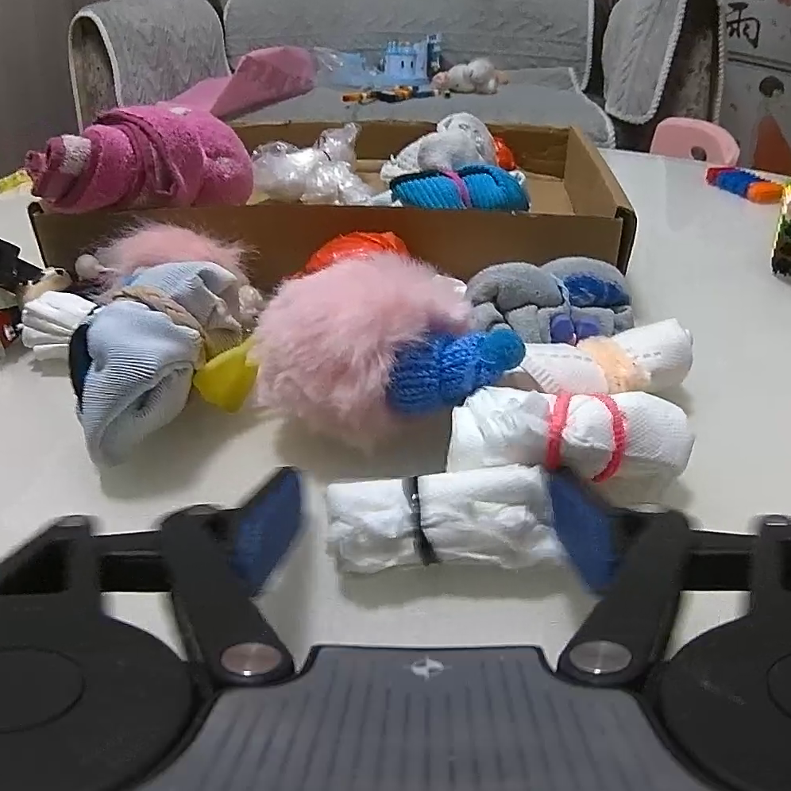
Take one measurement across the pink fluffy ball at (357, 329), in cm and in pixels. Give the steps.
Actual size ~ 5.9 cm
Endpoints: (295, 416), (409, 259)
Apparent size = sqrt((409 - 295)**2 + (416 - 259)**2) = 194 px
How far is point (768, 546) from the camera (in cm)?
7.7
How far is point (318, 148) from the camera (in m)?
0.411
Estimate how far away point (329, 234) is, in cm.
25.6
